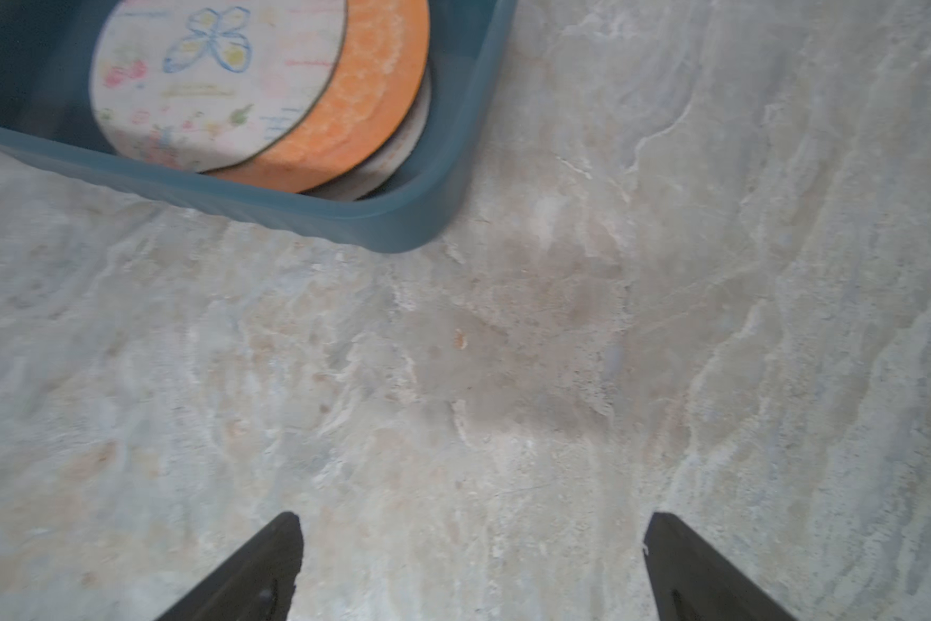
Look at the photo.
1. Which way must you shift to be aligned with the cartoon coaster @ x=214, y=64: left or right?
left
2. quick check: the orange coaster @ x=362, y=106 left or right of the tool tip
left
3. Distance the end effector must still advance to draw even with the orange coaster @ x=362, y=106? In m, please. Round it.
about 0.19 m
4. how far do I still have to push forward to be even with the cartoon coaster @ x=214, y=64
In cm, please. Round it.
about 22 cm
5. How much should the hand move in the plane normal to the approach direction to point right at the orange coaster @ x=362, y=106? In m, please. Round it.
left 0.07 m, up 0.10 m
